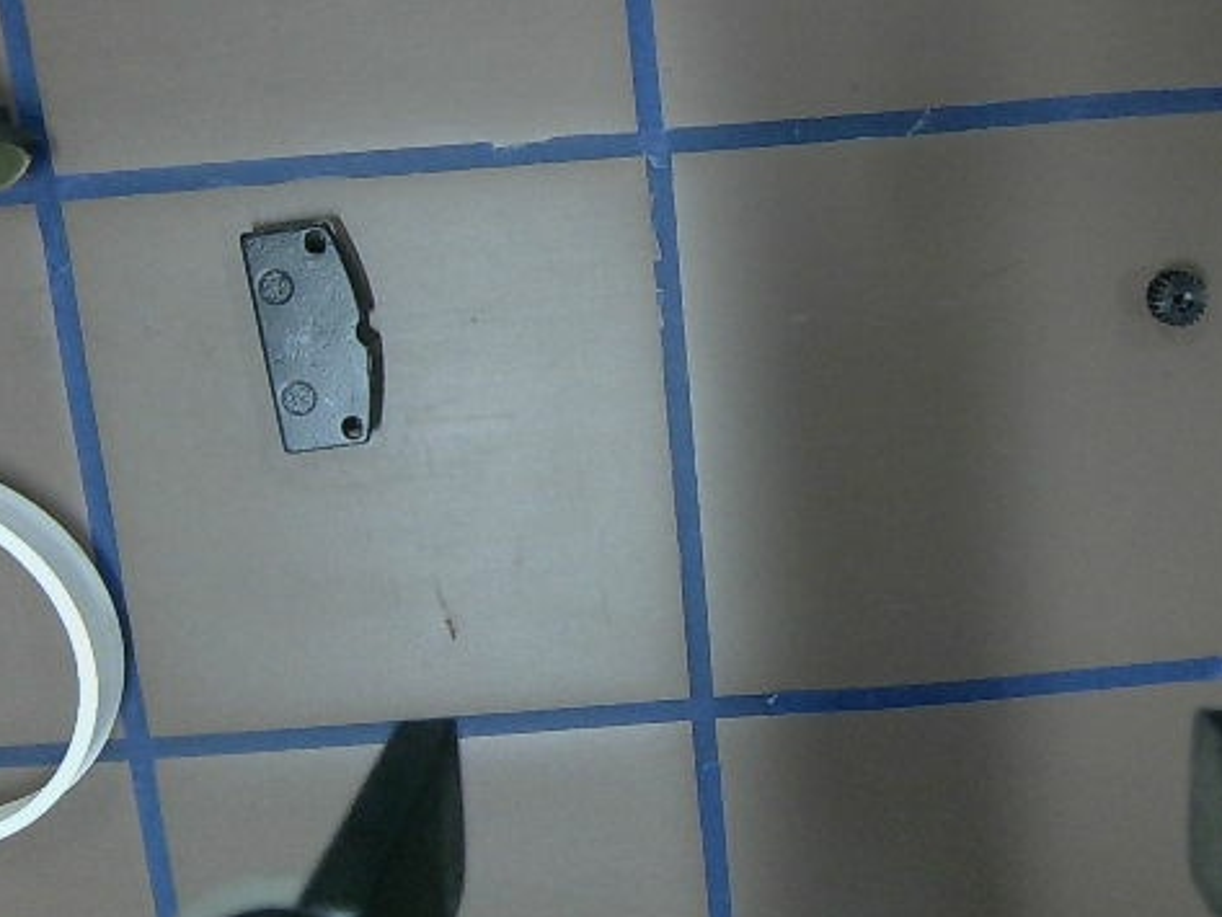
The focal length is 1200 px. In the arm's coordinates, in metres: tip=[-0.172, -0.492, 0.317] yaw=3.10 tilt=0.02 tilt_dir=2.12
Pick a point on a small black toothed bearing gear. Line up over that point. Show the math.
Small black toothed bearing gear: at (1174, 293)
Where the gripper would land: (752, 347)
Gap right in the image: about 0.166 m
Gap up in the image: about 0.019 m
Image right, in the arm's axes = (cos(yaw), sin(yaw)) = (cos(3.10), sin(3.10)) = (-0.999, 0.042)
Image up, in the arm's axes = (-sin(yaw), cos(yaw)) = (-0.042, -0.999)
Move = gap right * image right + gap up * image up = 0.166 * (-0.999, 0.042) + 0.019 * (-0.042, -0.999) = (-0.167, -0.012) m
Target = tip + move = (-0.172, -0.492) + (-0.167, -0.012) = (-0.339, -0.504) m
Length of the move = sqrt((-0.167)^2 + (-0.012)^2) = 0.167 m
Lined up to begin with (within 0.02 m)? 0.167 >= 0.02, so no
